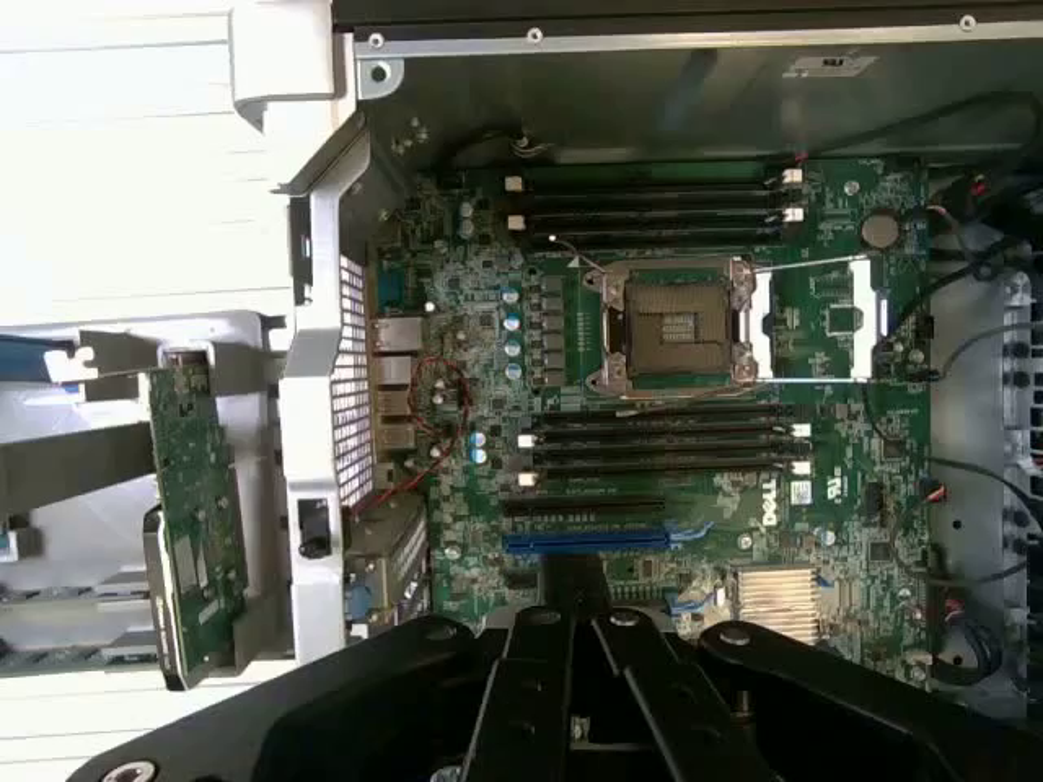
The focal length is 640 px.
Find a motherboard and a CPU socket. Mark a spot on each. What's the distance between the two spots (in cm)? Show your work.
Motherboard: pixel (628, 357), depth ≈ 35.6 cm
CPU socket: pixel (675, 313), depth ≈ 35.5 cm
Gap across the image ≈ 3.6 cm
Depth gap = 35.6 − 35.5 = 0.1 cm
Distance = √(gap across the image² + depth gap²) = √(3.6² + 0.1²) = 3.6 cm
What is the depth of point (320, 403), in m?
0.207
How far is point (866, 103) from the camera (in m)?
0.278
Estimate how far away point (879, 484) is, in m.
0.357
